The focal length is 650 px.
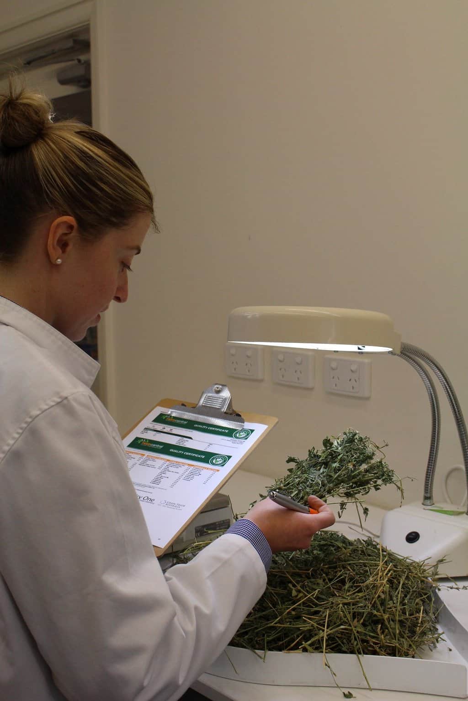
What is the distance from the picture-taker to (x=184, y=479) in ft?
3.74

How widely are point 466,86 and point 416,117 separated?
0.13m

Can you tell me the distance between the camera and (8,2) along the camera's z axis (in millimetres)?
2477

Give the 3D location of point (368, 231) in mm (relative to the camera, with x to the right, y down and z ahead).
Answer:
(334, -296, 1612)

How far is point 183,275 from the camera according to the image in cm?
207

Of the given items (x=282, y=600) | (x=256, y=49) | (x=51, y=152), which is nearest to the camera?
(x=51, y=152)

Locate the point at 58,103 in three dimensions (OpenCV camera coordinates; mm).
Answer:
(-694, -976, 2570)

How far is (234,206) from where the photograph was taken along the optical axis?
1896mm

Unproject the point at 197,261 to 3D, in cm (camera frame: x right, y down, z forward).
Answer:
(-11, -28, 202)

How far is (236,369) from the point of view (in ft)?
6.34

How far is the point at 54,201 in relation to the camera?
0.77 meters

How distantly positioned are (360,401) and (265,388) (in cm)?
31

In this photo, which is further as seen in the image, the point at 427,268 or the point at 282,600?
the point at 427,268

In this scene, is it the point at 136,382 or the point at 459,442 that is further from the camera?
the point at 136,382

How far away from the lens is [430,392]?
128 centimetres

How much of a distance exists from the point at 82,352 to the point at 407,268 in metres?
0.98

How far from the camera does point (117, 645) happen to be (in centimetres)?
67

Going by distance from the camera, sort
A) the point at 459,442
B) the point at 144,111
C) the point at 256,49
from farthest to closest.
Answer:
the point at 144,111 > the point at 256,49 > the point at 459,442

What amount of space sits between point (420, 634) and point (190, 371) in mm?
1268

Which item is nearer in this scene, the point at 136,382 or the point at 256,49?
the point at 256,49

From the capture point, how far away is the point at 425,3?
146 centimetres

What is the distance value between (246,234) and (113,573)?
52.5 inches

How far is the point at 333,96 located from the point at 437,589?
1.19 m
